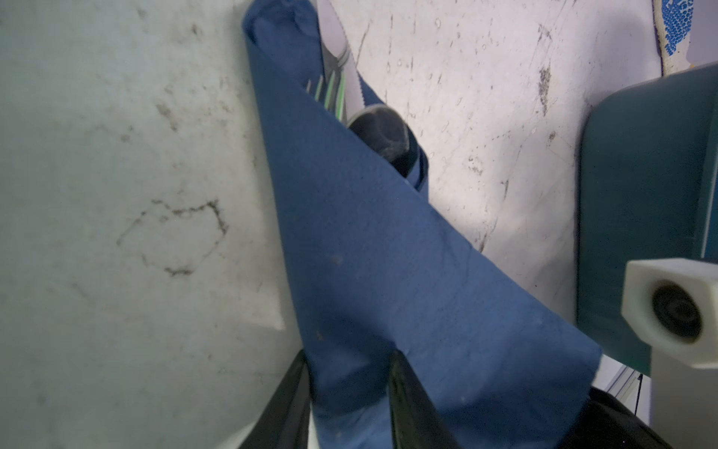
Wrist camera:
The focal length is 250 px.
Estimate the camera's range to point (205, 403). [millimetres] Somewhere near 81 mm.
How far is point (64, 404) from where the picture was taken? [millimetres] Approximately 64 mm.
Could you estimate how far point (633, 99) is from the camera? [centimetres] Around 17.7 cm.
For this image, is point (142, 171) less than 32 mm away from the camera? No.
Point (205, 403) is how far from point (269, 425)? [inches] 1.4 in or so.
